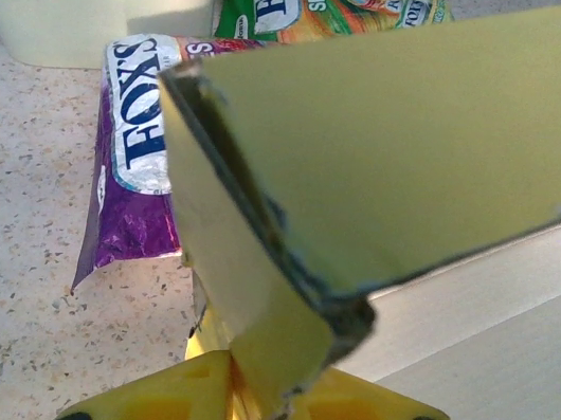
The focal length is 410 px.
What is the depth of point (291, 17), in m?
0.247
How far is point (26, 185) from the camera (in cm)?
18.4
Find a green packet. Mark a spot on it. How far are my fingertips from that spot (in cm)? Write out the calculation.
Where the fingertips would meet: pixel (252, 374), depth ≈ 9.3 cm
Green packet: pixel (271, 5), depth ≈ 25.4 cm
Forward = object depth - fingertip depth = 25.4 - 9.3 = 16.1 cm
Right of the fingertips ≈ 1.4 cm
Down from the fingertips ≈ -16.9 cm
Total distance = √(forward² + right² + down²) = √(16.1² + 1.4² + (-16.9)²) = 23.4 cm
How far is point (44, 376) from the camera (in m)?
0.142
